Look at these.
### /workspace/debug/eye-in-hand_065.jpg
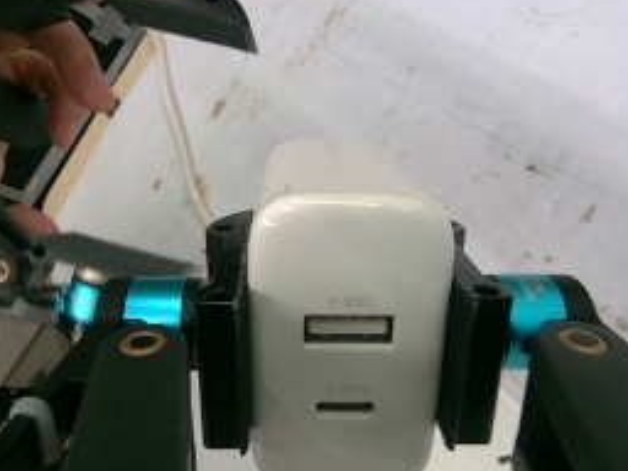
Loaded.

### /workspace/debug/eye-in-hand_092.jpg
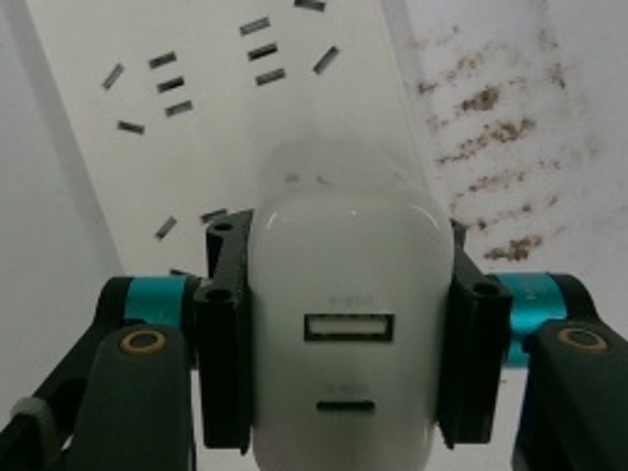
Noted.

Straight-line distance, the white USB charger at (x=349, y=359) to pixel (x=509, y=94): 10.3 centimetres.
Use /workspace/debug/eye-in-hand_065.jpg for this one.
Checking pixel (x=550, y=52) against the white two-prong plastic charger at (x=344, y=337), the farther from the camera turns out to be pixel (x=550, y=52).
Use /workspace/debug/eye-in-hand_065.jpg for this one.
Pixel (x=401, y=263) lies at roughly 8.1 centimetres from the camera.
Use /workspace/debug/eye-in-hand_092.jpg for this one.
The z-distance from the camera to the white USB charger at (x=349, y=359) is 8.5 centimetres.
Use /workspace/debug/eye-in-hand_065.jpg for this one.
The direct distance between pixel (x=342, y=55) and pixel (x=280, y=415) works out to 28.3 centimetres.
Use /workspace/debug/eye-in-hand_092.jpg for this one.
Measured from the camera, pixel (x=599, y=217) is 15.9 centimetres away.
